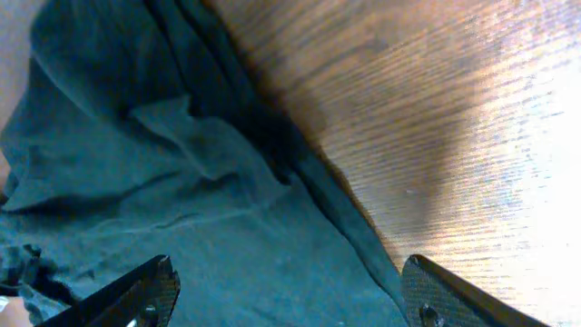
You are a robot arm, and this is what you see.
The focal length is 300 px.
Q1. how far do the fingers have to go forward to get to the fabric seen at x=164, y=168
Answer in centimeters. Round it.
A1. 7 centimeters

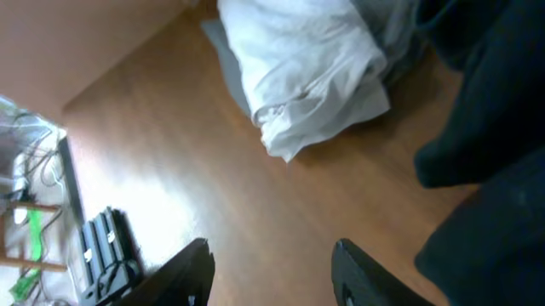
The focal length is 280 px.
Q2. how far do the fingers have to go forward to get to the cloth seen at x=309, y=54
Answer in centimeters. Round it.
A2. 27 centimeters

